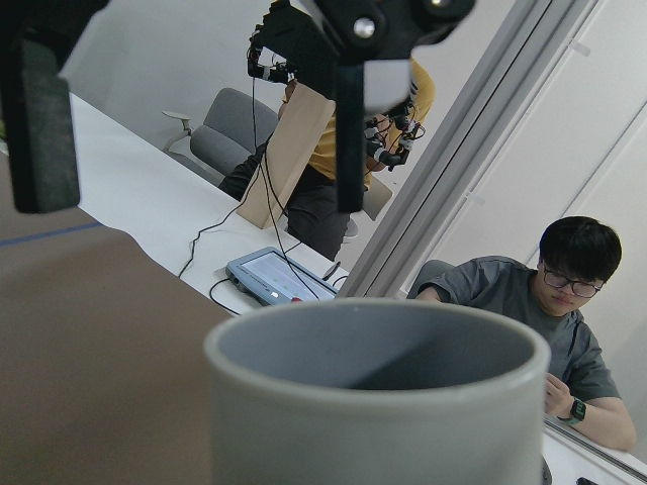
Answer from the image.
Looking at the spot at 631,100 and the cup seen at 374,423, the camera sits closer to the cup seen at 374,423.
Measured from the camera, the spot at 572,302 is 123.5 cm away.
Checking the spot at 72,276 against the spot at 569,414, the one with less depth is the spot at 72,276.
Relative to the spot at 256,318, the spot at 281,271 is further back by 92.1 cm.
